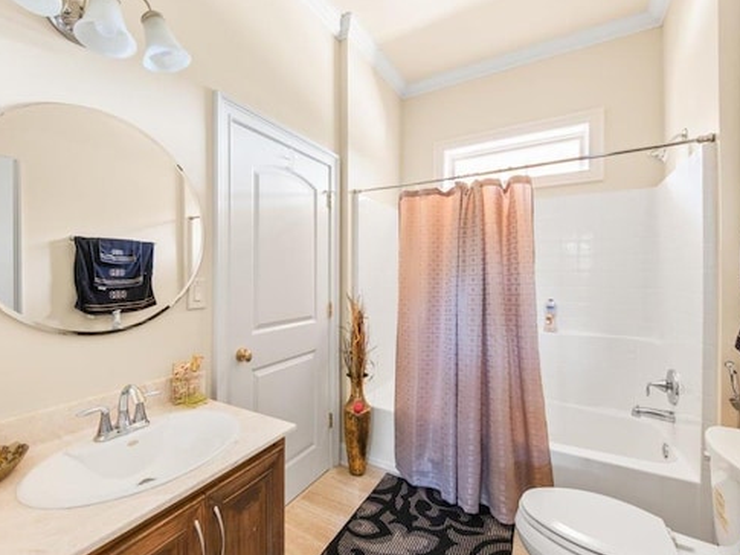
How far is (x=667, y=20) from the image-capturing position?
2.37 meters

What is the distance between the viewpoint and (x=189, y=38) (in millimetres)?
1399

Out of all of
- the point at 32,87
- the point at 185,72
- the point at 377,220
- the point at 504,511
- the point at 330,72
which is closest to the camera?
the point at 32,87

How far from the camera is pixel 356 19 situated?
2319mm

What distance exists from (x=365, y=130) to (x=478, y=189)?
1.05 metres

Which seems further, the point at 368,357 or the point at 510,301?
the point at 368,357

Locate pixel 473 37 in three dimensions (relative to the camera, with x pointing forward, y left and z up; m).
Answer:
(2.57, -0.71, 1.69)

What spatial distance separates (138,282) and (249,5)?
1.46m

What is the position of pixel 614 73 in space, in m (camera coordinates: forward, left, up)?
(2.59, -1.63, 1.39)

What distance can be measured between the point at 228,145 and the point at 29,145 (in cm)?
75

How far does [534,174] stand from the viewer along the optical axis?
9.37ft

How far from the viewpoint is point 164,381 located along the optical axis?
1.30 meters

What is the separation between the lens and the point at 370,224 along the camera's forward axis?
2598mm

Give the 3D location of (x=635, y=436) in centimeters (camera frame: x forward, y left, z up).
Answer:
(239, -159, -96)

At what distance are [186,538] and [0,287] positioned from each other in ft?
2.71

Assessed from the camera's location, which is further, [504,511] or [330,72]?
[330,72]

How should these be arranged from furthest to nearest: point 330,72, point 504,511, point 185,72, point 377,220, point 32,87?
1. point 377,220
2. point 330,72
3. point 504,511
4. point 185,72
5. point 32,87

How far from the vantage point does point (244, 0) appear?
166 cm

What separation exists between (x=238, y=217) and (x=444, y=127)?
2138mm

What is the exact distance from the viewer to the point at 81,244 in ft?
3.43

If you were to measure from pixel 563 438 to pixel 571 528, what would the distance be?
157cm

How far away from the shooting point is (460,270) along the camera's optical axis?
206cm

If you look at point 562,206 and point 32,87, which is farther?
point 562,206
